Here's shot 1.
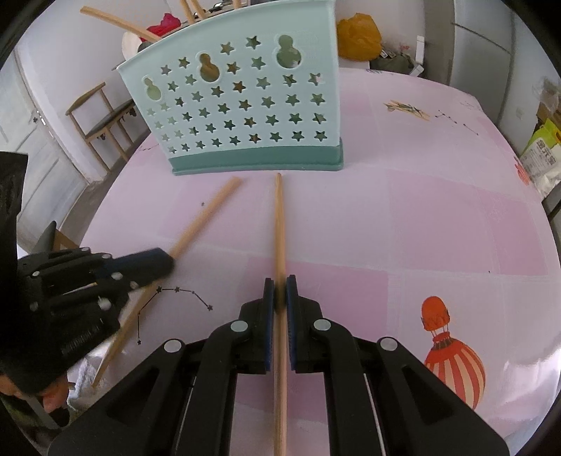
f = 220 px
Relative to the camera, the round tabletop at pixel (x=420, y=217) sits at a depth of 14.2 centimetres.
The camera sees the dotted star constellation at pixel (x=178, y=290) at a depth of 14.4 centimetres.
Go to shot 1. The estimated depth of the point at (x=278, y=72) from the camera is 11.9 centimetres.
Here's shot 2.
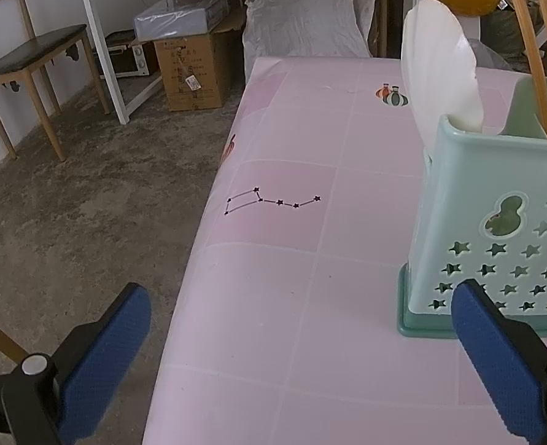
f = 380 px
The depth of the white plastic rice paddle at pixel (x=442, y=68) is 11.9 centimetres.
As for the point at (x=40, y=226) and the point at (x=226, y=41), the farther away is the point at (x=226, y=41).
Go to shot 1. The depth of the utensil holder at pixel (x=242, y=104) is 14.6 centimetres.
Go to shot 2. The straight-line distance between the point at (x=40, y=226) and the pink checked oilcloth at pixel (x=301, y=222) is 107.4 centimetres.
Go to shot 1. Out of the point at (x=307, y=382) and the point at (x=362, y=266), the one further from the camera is the point at (x=362, y=266).
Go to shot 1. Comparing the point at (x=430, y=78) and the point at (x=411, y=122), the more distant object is the point at (x=430, y=78).
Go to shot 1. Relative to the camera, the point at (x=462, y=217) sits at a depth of 13.3 centimetres.
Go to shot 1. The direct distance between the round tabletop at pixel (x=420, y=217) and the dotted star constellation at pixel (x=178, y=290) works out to 19.2 centimetres.
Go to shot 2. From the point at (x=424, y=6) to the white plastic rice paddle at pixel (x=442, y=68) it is 2.8 centimetres.
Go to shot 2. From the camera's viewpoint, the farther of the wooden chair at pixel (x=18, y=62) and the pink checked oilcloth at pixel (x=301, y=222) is the wooden chair.
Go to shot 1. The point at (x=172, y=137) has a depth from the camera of 18.1 centimetres.
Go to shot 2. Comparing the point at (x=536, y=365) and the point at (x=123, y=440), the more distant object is the point at (x=123, y=440).
